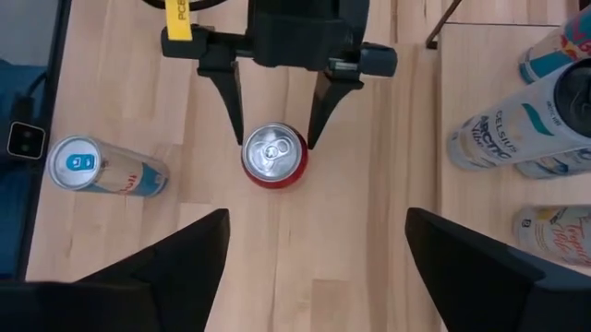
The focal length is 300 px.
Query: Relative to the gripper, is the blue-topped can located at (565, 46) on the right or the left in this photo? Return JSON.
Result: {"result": "right"}
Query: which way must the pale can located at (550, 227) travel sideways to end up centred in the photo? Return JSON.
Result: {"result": "left"}
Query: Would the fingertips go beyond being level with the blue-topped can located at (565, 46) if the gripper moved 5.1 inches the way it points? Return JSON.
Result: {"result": false}
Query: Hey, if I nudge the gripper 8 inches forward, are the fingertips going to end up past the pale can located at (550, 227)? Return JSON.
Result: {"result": true}
